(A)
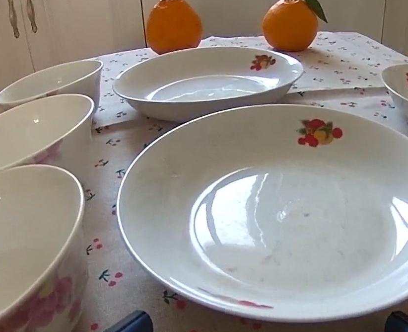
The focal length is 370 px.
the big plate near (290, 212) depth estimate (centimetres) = 20.5
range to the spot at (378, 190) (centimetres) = 20.8
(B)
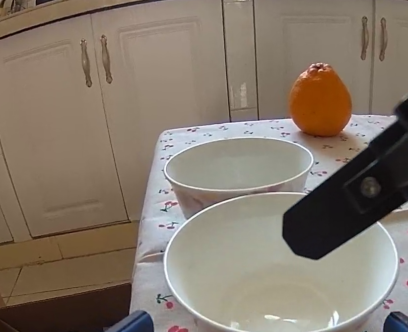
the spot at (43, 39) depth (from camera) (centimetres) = 97.6
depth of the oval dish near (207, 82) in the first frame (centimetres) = 40.8
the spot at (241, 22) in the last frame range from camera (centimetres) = 101.2
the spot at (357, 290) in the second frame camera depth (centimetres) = 16.4
